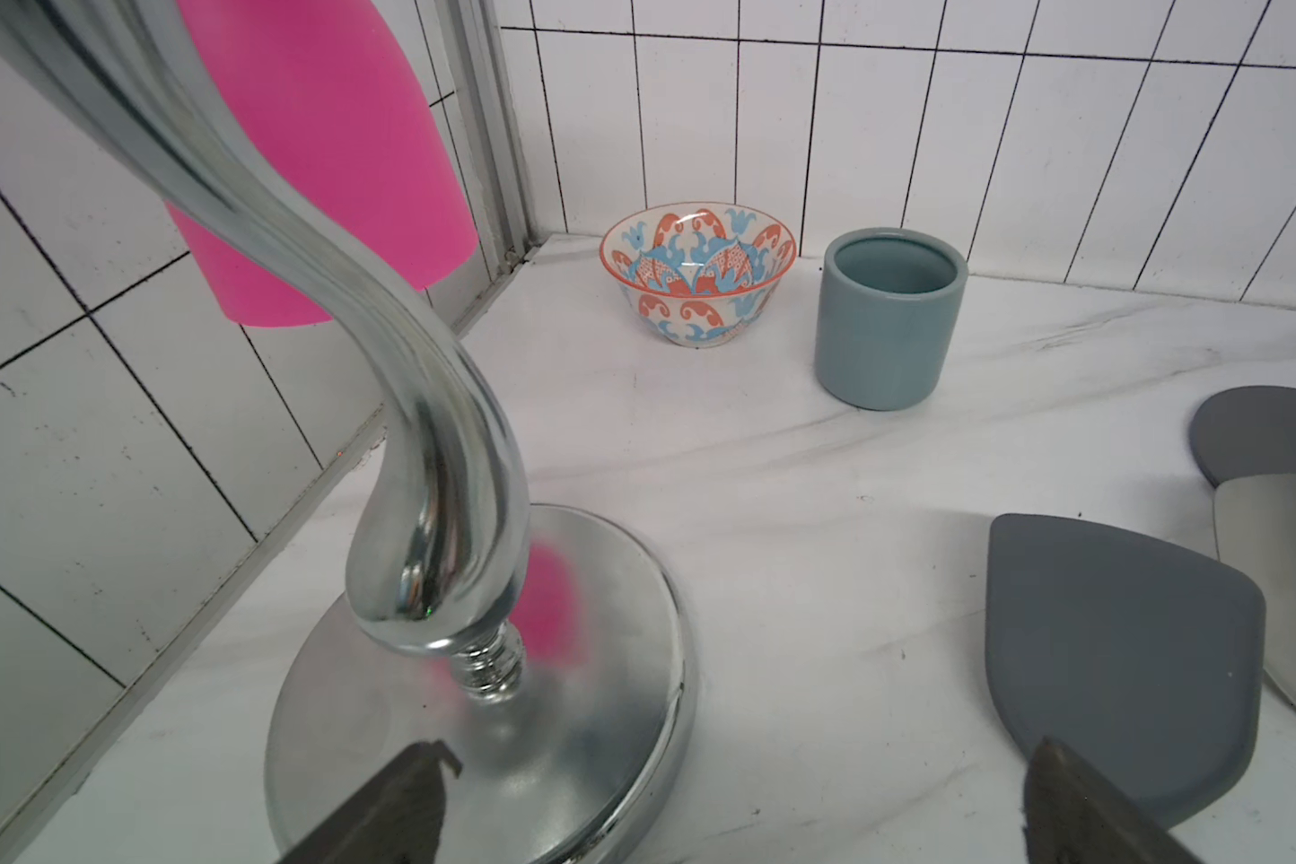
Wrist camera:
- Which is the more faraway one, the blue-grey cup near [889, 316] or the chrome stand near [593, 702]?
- the blue-grey cup
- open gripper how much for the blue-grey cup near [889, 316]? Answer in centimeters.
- around 6.8 cm
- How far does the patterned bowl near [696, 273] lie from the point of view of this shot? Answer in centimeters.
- around 41.1 cm
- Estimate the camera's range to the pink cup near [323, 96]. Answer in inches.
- around 6.7 in
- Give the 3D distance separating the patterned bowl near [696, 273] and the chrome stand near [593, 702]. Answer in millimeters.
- around 279 mm
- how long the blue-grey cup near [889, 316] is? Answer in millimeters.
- around 96 mm
